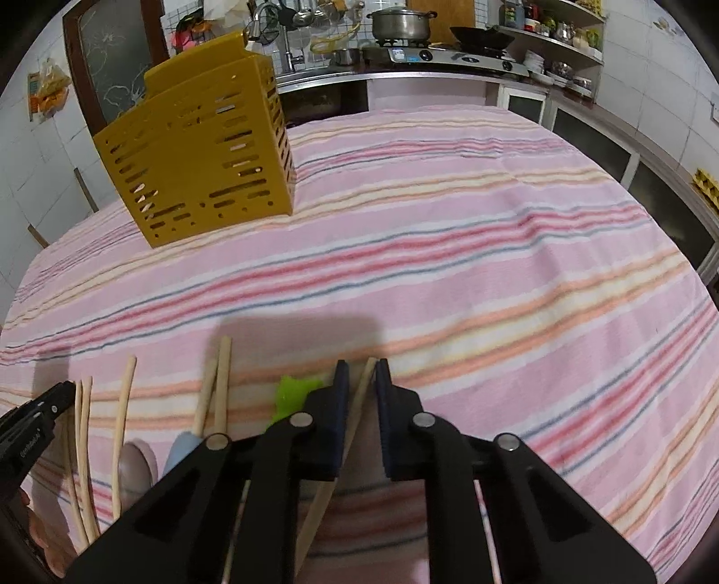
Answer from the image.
the surface at (479,233) distance to camera (mm)	174
nearer item, the surface at (530,118) vs the surface at (201,90)	surface at (201,90)
the surface at (247,123) observed depth (mm)	151
